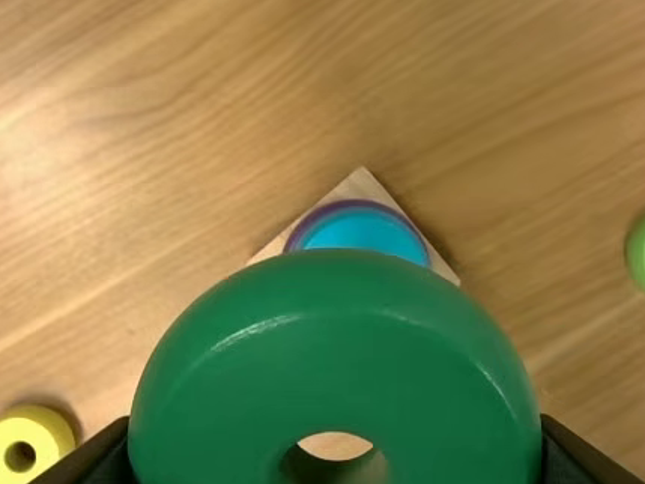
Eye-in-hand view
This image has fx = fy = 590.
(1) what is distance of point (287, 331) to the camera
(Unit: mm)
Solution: 70 mm.
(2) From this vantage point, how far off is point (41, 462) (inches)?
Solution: 12.3 in.
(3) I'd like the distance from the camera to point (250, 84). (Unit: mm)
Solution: 332 mm.
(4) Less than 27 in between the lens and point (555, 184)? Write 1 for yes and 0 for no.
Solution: 1
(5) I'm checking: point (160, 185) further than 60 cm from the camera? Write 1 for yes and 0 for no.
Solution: 0
